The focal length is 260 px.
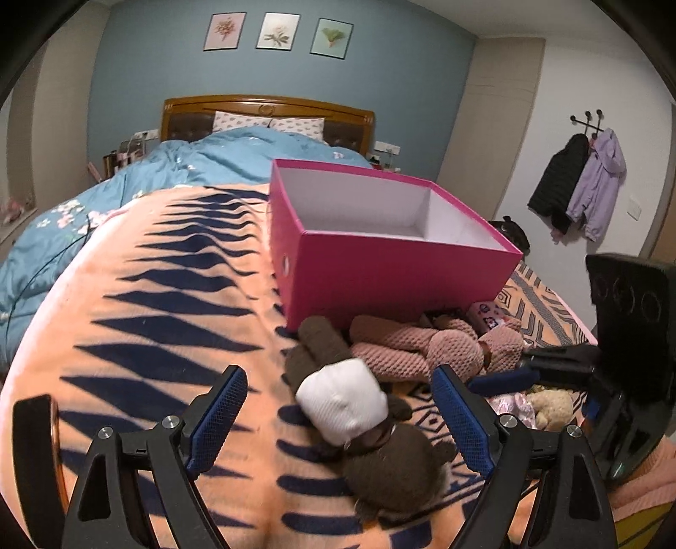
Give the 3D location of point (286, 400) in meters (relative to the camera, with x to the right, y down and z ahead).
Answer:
(-0.041, 0.079, 0.187)

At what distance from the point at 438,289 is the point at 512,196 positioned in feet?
6.272

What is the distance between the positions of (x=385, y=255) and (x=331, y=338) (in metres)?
0.083

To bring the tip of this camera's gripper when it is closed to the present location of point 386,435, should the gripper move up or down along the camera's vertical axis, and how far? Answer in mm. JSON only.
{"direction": "down", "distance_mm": 44}

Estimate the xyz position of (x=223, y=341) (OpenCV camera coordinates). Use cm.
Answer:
(-10.3, 3.8, 21.3)

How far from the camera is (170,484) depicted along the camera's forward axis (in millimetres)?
42

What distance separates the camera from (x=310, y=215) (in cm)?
41.8

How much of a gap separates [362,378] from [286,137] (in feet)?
5.677

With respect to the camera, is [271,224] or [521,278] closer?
[271,224]

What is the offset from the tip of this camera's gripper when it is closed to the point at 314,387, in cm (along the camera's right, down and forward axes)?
(-1.4, 1.6, 1.2)

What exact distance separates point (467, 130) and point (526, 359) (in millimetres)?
2542

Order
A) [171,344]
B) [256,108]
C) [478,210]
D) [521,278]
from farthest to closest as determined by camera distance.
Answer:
1. [478,210]
2. [256,108]
3. [521,278]
4. [171,344]

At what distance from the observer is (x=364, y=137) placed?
1909mm

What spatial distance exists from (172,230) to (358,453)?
0.390m

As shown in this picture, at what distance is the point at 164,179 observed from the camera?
76.1 centimetres

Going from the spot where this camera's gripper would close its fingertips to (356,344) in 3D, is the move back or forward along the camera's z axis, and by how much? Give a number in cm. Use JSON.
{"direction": "forward", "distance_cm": 9.1}

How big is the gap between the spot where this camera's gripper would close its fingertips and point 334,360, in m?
0.029

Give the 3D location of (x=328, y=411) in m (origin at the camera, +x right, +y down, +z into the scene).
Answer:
(-0.006, 0.063, 0.135)

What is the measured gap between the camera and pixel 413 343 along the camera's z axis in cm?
22.5

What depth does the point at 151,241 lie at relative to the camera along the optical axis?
11.93 inches

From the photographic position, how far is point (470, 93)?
1.662 m

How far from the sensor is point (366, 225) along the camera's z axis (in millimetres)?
456

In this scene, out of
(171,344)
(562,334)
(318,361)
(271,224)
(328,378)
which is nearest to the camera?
(328,378)

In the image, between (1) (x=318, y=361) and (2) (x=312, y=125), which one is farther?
(2) (x=312, y=125)

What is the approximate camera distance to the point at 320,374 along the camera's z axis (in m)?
0.147

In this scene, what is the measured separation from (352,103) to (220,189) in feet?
6.303

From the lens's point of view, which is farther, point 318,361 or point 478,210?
point 478,210
